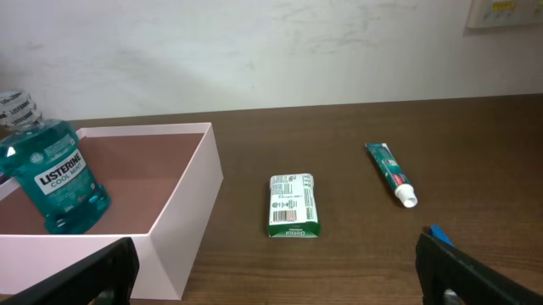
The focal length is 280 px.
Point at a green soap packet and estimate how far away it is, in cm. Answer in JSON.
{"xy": [293, 223], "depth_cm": 29.1}
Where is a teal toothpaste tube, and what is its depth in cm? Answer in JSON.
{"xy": [377, 148], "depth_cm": 42.0}
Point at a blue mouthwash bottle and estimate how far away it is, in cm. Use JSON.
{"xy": [42, 160], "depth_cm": 29.0}
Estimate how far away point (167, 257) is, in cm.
23.2
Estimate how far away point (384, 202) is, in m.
0.342
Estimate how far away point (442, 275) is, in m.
0.075
